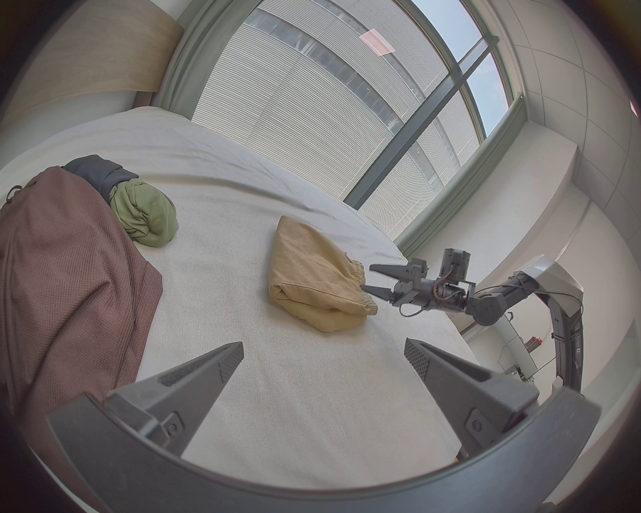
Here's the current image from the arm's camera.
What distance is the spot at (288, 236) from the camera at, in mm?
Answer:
355 millimeters from the camera.
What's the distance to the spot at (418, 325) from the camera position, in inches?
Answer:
Approximately 20.3 inches.
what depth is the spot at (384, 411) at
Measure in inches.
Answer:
About 8.6 inches.
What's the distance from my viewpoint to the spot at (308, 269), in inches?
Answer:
Somewhere near 11.6 inches.
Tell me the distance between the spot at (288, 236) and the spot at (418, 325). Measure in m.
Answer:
Estimated: 0.508 meters.
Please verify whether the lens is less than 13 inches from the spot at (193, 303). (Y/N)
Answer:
Y.
